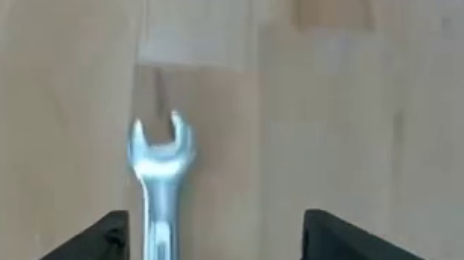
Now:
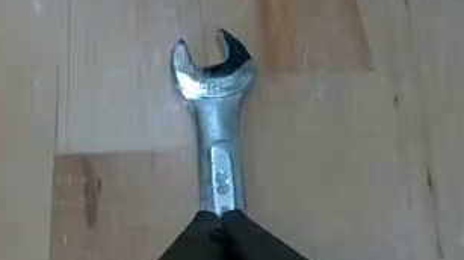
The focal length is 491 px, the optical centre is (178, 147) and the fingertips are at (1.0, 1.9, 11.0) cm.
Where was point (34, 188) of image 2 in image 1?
[119, 85]
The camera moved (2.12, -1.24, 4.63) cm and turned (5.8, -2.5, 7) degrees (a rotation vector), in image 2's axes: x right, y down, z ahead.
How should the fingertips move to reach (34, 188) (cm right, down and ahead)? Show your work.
Same point in image 1: (119, 85)
Lens distortion: small
With the camera's turn undone = (119, 85) rotated by (-5.8, 2.5, -7) degrees = (137, 141)
Shift in x = 137 - 34 = 103 px
Pixels from centre = 137 - 178 = -41 px
Depth = (focal length · move right - pixels from centre · move ahead) / shift = (491 · 2.12 - (-41) · 4.63) / 103 = (1040.92 - (-189.83)) / 103 = 1230.75 / 103 = 11.9 cm
Right of the camera = (x - centre x) · depth / focal length = (34 - 178) · 11.9 / 491 = -3.5 cm
Down from the camera = (y - centre y) · depth / focal length = (188 - 147) · 11.9 / 491 = 1.0 cm
Offset = (right, down, depth) - fingertips = (-3.5, 1.0, 11.9) - (1.0, 1.9, 11.0) = (-4.5, -0.9, 0.9) cm
Between the fingers? maybe
